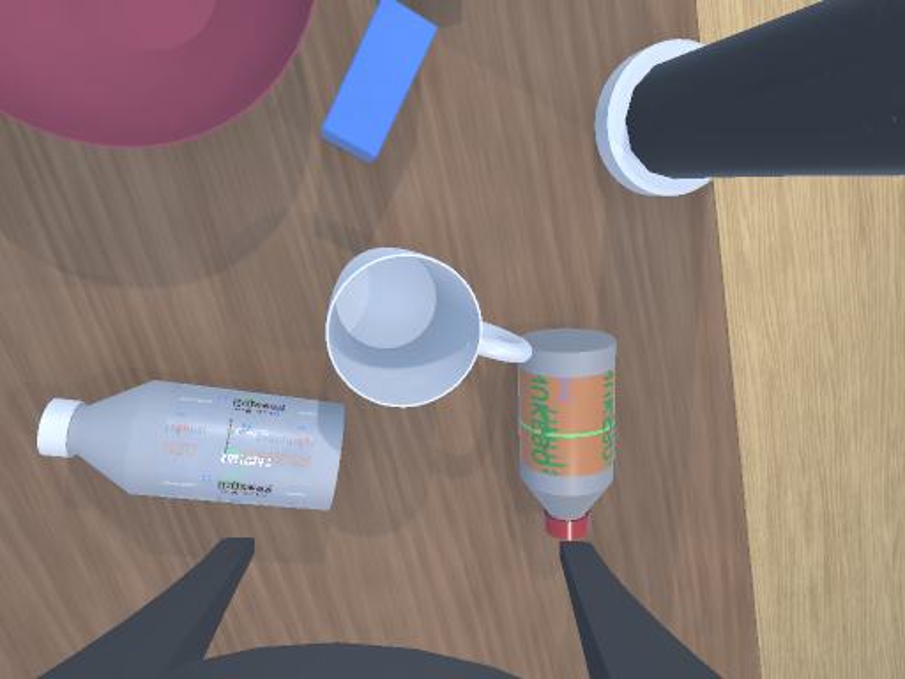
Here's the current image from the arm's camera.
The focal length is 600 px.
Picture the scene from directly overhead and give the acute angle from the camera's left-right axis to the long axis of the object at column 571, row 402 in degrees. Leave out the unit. 87
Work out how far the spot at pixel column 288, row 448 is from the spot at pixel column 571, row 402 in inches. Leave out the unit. 6.3
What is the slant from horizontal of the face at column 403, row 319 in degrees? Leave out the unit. 0
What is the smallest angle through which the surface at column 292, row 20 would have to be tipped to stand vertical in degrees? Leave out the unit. 33
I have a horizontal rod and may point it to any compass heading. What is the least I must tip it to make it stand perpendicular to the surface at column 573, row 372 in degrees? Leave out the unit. 76
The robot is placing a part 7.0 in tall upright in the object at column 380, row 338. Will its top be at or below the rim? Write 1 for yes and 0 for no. 0
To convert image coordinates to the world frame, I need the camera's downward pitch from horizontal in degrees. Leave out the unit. 72
